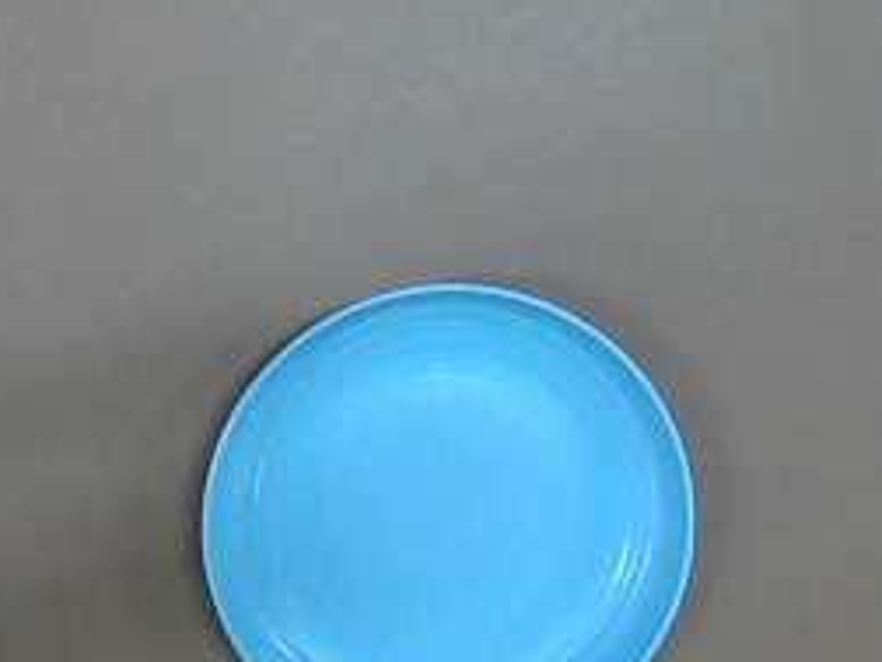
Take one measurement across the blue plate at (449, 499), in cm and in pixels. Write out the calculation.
True span: about 19.5 cm
Opposite edges: (204, 523), (691, 523)
Apparent span = 691 - 204 = 487 px
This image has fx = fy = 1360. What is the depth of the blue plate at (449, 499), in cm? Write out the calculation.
Depth = focal length * true span / apparent span = 1360 * 19.5 / 487 = 54.5 cm
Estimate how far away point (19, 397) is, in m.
0.56
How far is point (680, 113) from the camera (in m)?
0.55
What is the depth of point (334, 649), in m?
0.56
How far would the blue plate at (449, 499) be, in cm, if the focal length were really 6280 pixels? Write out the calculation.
Depth = focal length * true span / apparent span = 6280 * 19.5 / 487 = 251.5 cm
